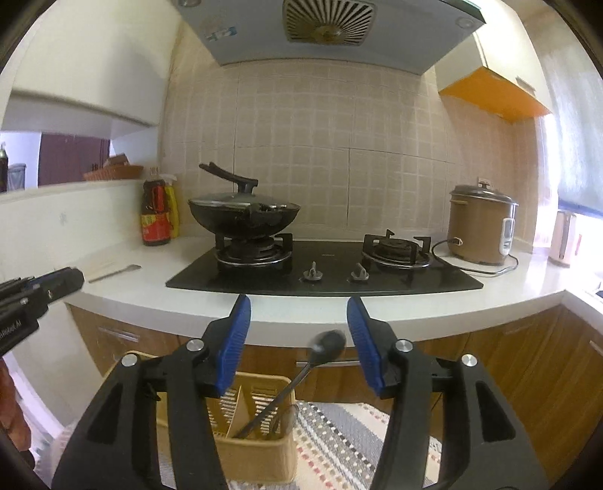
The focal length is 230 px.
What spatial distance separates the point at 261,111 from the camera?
79.3 cm

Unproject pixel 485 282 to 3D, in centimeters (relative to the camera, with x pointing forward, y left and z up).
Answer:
(44.3, -47.1, -9.4)

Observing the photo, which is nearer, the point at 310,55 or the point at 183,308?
the point at 183,308

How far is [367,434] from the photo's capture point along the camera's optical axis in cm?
22.5

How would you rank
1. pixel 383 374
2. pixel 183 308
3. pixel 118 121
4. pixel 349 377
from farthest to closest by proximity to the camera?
pixel 118 121, pixel 349 377, pixel 183 308, pixel 383 374

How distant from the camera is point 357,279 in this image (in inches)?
18.26

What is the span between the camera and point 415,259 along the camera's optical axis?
556mm

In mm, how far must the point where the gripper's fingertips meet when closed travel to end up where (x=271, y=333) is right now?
240

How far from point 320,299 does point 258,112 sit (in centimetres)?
75.2

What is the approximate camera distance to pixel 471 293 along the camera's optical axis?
0.398 m

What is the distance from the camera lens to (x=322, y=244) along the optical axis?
0.782m

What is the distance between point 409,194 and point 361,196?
8.25 inches

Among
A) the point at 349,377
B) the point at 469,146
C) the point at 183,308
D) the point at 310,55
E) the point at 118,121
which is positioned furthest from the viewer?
the point at 469,146

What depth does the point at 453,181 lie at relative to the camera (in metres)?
0.839

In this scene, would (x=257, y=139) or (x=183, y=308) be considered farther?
(x=257, y=139)

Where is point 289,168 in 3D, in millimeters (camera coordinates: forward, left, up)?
(849, 40, 292)

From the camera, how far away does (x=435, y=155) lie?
0.816m

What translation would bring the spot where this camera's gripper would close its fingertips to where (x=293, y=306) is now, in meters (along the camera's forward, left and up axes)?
(0.255, 0.013, -0.067)

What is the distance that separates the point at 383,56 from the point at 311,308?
0.968 metres

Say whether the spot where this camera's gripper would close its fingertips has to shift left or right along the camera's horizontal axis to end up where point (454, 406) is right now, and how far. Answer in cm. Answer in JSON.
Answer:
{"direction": "right", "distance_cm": 5.0}

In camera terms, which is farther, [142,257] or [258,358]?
[142,257]

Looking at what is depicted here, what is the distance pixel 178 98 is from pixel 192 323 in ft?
3.123

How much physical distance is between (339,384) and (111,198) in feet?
2.758

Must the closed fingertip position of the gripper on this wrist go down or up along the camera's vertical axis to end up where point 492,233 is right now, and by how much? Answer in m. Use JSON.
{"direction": "up", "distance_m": 0.076}

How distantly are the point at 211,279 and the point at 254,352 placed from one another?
19.6 centimetres

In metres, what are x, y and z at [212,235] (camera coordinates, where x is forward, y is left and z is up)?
(0.907, 0.357, 0.040)

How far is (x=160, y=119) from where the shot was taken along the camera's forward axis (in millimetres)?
769
